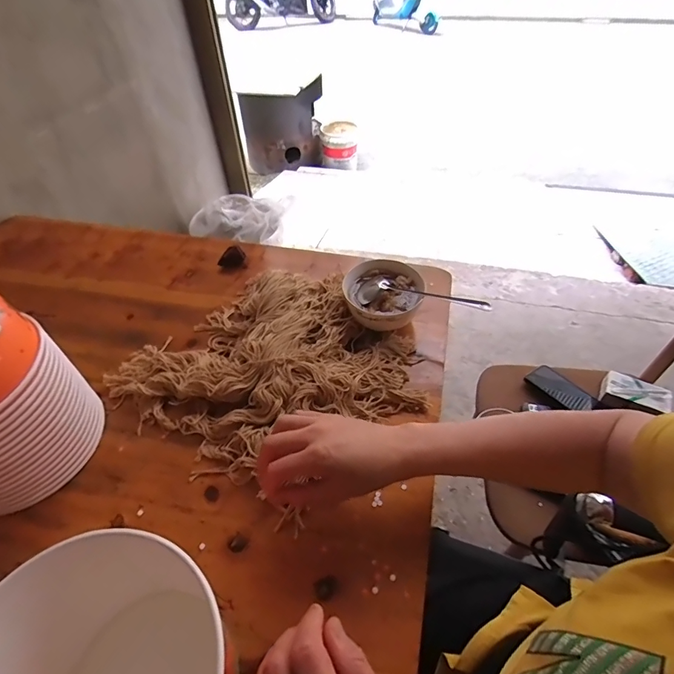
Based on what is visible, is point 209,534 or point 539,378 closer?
point 209,534

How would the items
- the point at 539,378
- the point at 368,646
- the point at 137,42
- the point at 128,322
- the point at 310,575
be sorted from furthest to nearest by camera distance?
1. the point at 137,42
2. the point at 539,378
3. the point at 128,322
4. the point at 310,575
5. the point at 368,646

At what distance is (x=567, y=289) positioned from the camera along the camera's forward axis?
158.4cm

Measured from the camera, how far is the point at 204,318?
0.579 metres

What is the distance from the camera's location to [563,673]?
229 mm

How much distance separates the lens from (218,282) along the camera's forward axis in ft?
2.084

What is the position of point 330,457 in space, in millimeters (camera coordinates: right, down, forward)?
(-5, 101, 338)

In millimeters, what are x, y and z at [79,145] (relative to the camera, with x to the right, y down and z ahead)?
(-597, -445, 924)

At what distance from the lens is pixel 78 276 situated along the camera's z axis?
653 mm

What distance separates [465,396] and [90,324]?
1.045 m

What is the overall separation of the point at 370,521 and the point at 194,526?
0.176 metres

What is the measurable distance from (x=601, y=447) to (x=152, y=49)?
137.7 cm

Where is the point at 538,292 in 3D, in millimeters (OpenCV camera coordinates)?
(791, -176, 1577)

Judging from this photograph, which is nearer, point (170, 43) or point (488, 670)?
point (488, 670)

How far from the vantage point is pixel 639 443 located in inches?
12.08

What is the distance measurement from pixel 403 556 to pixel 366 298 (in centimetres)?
31.0

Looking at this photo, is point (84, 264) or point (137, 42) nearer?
point (84, 264)

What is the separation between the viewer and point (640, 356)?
4.453 feet

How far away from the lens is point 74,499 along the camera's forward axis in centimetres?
41.7

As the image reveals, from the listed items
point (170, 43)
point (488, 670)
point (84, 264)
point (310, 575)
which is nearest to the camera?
point (310, 575)

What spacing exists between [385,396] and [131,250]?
1.702 feet

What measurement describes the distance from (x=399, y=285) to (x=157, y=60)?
1.081 meters

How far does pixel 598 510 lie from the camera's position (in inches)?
18.31
